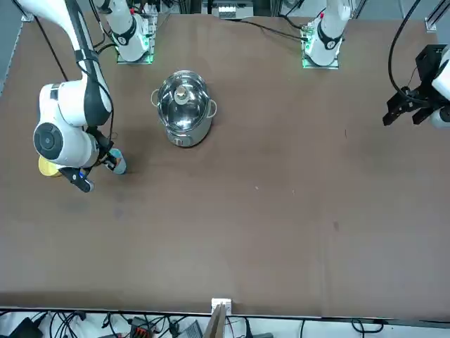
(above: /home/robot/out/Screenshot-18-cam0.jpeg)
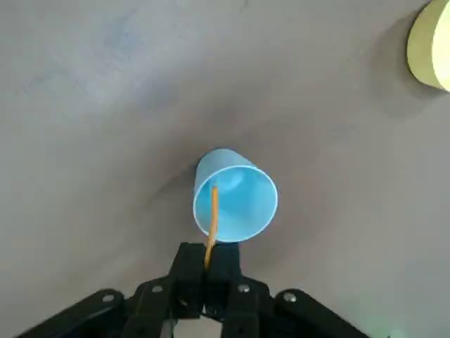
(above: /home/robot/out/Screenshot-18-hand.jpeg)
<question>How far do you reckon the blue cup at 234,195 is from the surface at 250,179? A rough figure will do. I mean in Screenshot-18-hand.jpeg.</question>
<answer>roughly 1in</answer>
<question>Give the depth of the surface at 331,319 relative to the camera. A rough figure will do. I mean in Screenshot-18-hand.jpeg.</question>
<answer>roughly 4in</answer>
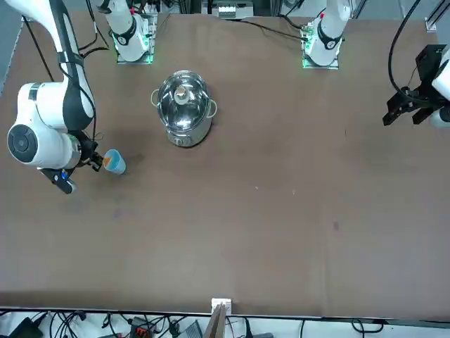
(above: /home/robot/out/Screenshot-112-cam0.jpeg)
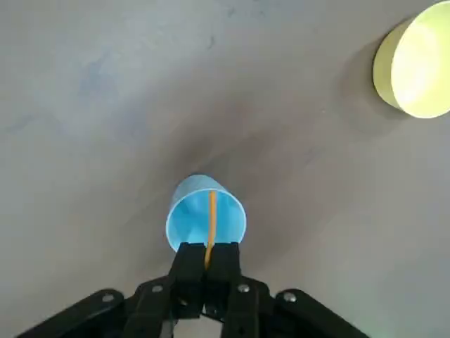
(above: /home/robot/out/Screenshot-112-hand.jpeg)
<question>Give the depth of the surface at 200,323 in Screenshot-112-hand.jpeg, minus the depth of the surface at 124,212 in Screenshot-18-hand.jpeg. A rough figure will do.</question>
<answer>4in</answer>
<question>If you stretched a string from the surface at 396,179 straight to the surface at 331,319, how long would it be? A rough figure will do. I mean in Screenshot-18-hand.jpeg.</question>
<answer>roughly 14in</answer>
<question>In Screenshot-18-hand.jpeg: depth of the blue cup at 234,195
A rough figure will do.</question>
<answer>roughly 12in</answer>
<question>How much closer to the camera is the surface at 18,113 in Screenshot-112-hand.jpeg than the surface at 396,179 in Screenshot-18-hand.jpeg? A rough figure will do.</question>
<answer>4in</answer>
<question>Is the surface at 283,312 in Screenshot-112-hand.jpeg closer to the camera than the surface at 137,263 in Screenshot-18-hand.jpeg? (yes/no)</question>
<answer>yes</answer>
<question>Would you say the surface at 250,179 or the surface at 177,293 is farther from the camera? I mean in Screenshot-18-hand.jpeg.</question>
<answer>the surface at 250,179</answer>
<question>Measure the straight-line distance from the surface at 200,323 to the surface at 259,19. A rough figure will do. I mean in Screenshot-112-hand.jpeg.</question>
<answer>roughly 16in</answer>
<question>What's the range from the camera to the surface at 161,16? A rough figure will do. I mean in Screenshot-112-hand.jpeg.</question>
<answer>roughly 10in</answer>
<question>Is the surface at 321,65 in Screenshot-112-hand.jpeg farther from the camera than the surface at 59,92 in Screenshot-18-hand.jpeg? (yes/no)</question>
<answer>yes</answer>
